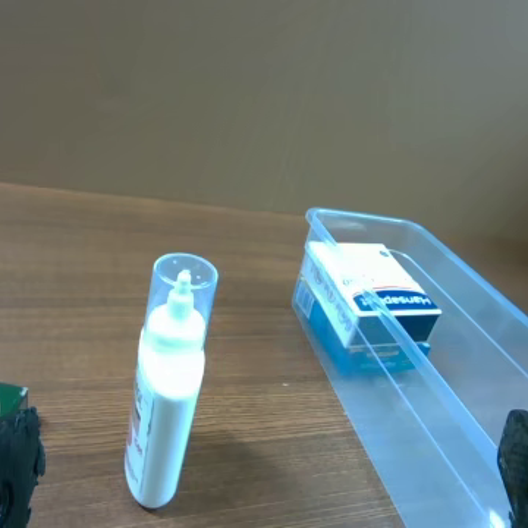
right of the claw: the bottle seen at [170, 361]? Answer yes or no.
No

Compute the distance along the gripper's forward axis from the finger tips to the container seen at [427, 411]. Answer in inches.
About 5.4 in.

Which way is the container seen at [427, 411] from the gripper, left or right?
Right, judging by the image.

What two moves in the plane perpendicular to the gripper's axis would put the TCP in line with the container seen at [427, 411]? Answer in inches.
It's 3.5 in to the right and 4.8 in down.

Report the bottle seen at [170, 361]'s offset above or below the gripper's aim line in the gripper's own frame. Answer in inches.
For the arm to point straight at the bottle seen at [170, 361], its up/down shift in the tool frame is 2.4 in down.

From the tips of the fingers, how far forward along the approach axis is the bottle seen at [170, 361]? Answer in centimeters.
The bottle seen at [170, 361]: 10.3 cm.

